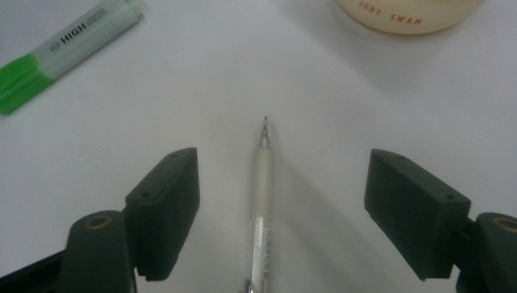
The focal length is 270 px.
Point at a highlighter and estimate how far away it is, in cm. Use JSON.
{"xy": [66, 50], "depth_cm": 18.2}
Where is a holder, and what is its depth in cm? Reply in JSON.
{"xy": [409, 15], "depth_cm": 15.3}
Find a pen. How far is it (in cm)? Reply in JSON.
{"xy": [262, 202], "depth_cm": 14.6}
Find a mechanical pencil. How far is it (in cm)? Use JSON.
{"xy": [262, 183], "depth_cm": 14.9}
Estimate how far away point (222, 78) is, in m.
0.18
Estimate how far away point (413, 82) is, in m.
0.16
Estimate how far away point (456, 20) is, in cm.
15.8
